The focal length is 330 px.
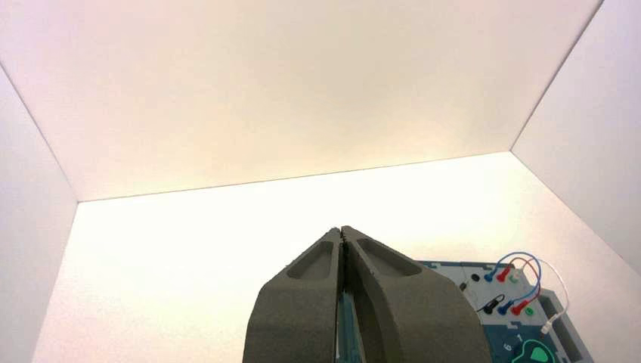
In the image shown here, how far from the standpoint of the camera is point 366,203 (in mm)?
750

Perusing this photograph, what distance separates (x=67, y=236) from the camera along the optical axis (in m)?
0.61

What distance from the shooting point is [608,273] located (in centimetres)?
67.6

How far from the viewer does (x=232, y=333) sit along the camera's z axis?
51.8 cm

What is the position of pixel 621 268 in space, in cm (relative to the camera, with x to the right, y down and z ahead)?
(64.3, 18.1, 69.0)

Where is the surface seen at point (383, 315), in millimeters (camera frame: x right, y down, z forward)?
(16, 32, 79)

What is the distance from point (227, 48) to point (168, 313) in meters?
0.45

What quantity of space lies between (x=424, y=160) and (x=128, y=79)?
69.7 centimetres

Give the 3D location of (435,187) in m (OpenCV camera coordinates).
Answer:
(0.286, 0.012, 0.809)

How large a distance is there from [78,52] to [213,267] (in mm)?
406

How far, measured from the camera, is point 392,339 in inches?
2.85

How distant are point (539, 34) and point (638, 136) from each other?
287mm

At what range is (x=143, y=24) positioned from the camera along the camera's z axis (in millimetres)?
488

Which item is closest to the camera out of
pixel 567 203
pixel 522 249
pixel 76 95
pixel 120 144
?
pixel 76 95

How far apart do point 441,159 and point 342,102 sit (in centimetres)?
37.3

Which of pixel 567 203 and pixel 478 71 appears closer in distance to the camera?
pixel 478 71

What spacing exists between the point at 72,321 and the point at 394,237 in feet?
1.91

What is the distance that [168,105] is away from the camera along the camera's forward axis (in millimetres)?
585

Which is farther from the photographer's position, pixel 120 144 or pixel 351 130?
pixel 351 130

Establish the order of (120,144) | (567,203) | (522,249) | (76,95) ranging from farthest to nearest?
(567,203)
(522,249)
(120,144)
(76,95)

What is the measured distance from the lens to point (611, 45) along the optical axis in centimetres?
68.2

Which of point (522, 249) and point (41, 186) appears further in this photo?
point (522, 249)

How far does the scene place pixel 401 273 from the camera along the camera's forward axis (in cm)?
9.0
